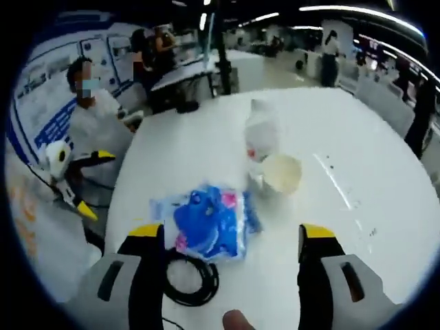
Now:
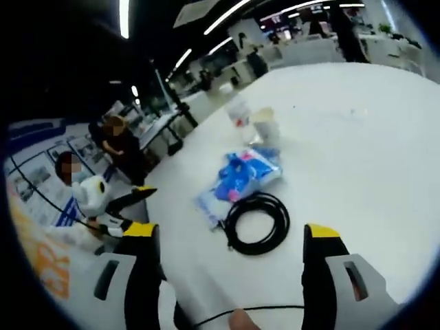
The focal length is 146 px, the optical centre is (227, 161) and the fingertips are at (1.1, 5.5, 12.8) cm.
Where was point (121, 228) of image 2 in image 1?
[73, 203]
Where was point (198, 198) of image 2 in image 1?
[158, 203]
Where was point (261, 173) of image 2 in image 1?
[222, 242]
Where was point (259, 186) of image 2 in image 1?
[206, 259]
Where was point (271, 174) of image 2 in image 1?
[228, 257]
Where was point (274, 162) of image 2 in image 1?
[246, 238]
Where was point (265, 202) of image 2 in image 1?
[205, 266]
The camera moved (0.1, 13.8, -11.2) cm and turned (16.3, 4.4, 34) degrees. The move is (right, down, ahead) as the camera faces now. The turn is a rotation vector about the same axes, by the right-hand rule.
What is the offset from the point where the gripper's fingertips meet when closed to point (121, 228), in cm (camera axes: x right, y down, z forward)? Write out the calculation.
Match in image 1: (73, 203)
Lens distortion: too large to triangulate
Depth by eye ≈ 18.7 cm
Right of the camera ≈ -18.9 cm
Down from the camera ≈ 12.0 cm
Offset = (right, down, depth) - fingertips = (-18.9, 12.0, 18.7) - (1.1, 5.5, 12.8) = (-20.0, 6.5, 5.9) cm
Is that point where the fingertips would close? no
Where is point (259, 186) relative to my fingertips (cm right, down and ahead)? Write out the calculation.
Match in image 1: (206, 259)
Lens distortion: too large to triangulate
Depth by eye ≈ 24.7 cm
Right of the camera ≈ 5.6 cm
Down from the camera ≈ 4.5 cm
Offset = (right, down, depth) - fingertips = (5.6, 4.5, 24.7) - (1.1, 5.5, 12.8) = (4.5, -1.0, 11.9) cm
Is that point where the fingertips would close? no
